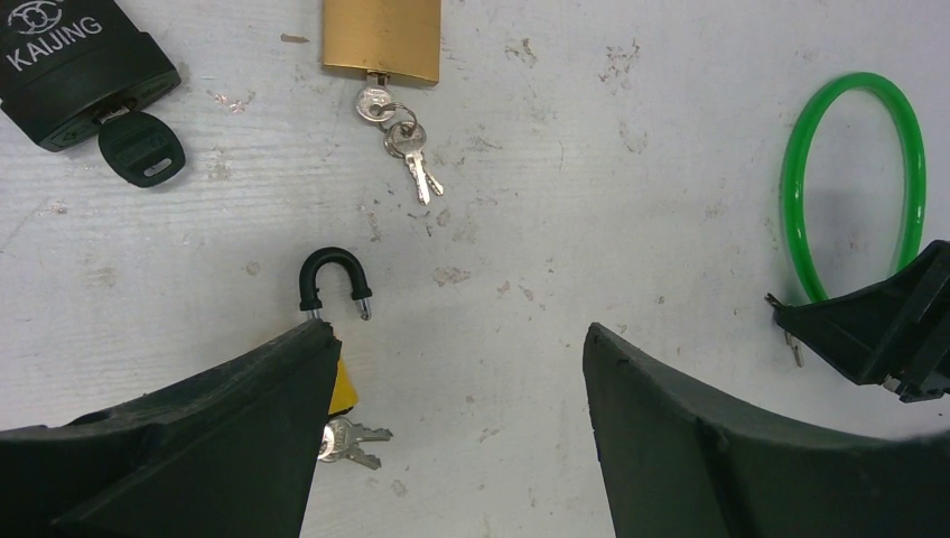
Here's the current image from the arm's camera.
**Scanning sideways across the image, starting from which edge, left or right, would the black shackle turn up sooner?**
Left.

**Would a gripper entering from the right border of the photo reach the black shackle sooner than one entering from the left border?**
No.

